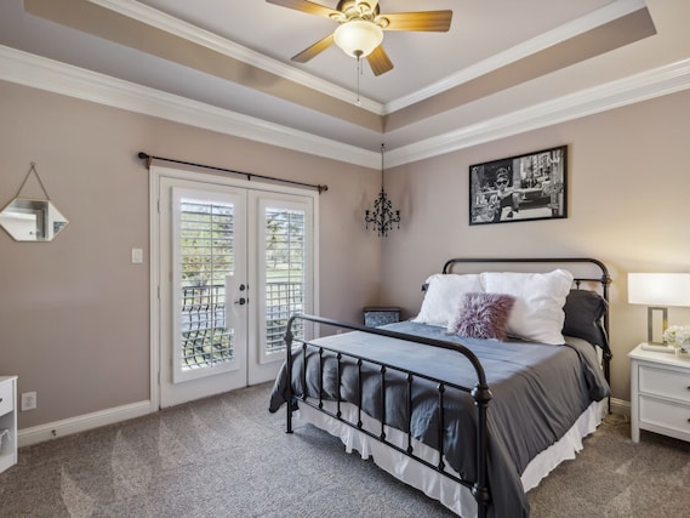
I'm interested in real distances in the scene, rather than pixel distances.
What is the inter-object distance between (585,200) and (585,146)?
47cm

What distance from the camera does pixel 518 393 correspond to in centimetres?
181

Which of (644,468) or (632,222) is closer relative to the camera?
(644,468)

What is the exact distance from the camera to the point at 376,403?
202 cm

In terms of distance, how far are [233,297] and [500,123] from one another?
3134mm

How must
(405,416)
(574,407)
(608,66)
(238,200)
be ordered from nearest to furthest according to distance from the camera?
(405,416)
(574,407)
(608,66)
(238,200)

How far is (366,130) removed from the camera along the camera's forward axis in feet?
12.7

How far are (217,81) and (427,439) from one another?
290 cm

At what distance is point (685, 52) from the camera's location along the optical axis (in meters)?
2.40

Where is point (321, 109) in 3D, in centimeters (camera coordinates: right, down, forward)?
(-22, -142, 342)

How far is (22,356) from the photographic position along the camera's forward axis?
8.32ft

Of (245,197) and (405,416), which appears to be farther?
(245,197)

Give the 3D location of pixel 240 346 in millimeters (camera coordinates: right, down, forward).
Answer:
(-1026, 862, 3560)

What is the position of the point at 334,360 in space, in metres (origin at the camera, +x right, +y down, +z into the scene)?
(-0.07, 0.67, 2.37)

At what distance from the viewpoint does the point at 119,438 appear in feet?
8.58

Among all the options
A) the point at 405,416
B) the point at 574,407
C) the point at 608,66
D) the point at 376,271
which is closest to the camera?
the point at 405,416

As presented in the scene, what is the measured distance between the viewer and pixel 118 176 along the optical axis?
292 centimetres

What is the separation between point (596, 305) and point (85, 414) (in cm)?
399

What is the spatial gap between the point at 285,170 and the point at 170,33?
162cm

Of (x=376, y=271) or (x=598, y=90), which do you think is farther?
(x=376, y=271)

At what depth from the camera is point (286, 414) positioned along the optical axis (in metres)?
2.75

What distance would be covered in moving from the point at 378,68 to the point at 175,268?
7.64 ft

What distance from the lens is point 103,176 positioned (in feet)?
9.37
